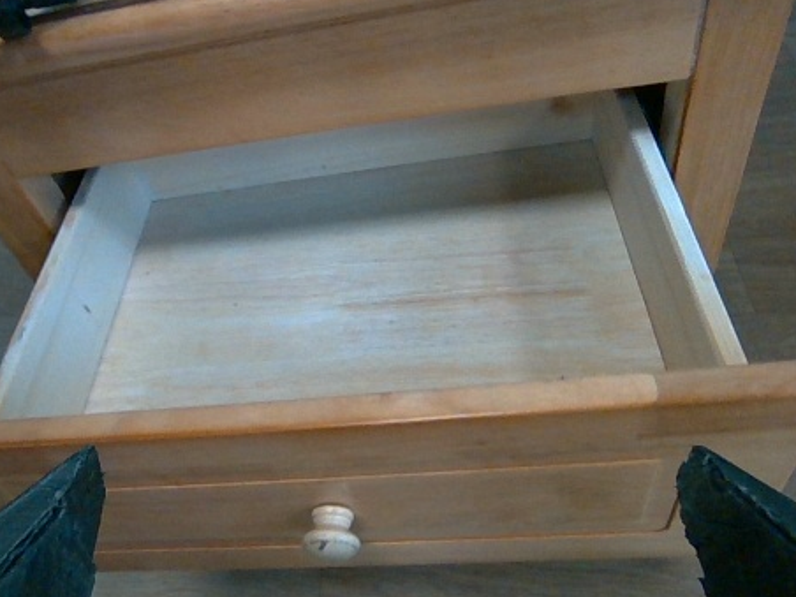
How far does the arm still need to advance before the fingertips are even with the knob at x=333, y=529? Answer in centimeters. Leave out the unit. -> 13.8
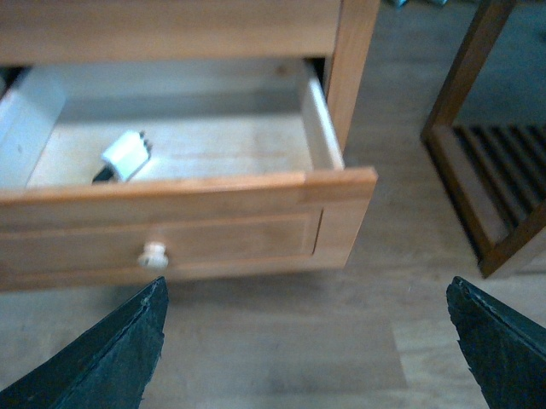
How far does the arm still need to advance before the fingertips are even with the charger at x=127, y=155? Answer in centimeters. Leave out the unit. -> 29.1
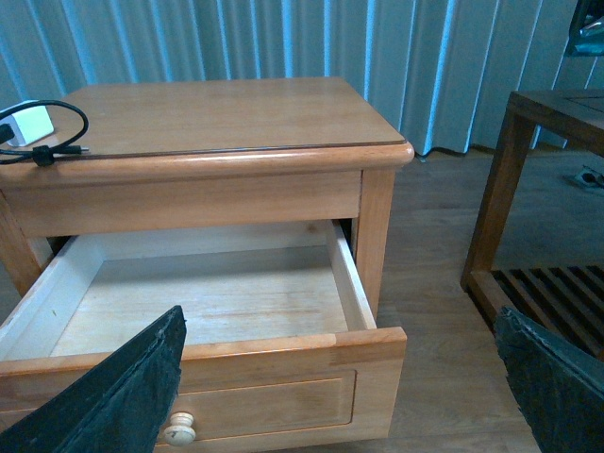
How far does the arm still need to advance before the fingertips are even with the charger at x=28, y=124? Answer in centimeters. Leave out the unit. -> 31.5
